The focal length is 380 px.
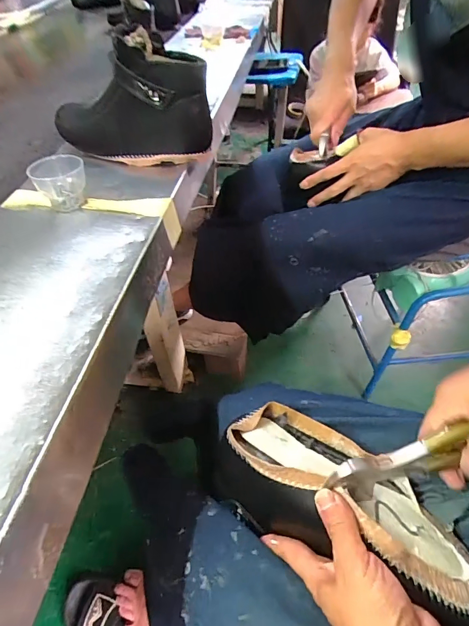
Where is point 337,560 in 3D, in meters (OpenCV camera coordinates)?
(0.076, 0.183, 0.283)

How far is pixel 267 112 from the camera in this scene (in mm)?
2185

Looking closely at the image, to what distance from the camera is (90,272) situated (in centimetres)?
40.5

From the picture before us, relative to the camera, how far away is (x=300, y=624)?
0.972 feet

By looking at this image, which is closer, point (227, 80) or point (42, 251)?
point (42, 251)

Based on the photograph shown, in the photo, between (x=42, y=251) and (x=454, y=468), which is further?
(x=42, y=251)

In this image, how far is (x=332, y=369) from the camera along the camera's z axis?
1.103 meters

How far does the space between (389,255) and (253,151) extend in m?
1.424

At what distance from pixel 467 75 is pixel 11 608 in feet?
2.460

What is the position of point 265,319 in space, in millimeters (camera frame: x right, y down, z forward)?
(73, 15, 896)

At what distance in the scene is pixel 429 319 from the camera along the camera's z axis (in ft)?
3.695

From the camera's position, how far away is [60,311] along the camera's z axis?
372mm

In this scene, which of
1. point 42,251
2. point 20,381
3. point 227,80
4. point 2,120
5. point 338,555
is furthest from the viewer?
point 227,80

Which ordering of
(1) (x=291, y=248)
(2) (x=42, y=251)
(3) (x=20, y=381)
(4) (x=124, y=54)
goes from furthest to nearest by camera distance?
(1) (x=291, y=248) > (4) (x=124, y=54) > (2) (x=42, y=251) > (3) (x=20, y=381)

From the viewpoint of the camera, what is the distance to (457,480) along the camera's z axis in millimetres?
337

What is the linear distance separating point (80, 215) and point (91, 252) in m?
0.078

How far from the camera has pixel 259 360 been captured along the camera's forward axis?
1100 mm

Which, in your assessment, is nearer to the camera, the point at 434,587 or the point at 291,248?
the point at 434,587

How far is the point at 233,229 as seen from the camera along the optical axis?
0.784m

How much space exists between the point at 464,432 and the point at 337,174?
0.479 m

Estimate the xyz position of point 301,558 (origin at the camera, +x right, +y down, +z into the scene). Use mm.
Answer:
(58, 212, 329)

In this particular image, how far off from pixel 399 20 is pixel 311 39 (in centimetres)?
46.7

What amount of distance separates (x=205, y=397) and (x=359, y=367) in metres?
0.450
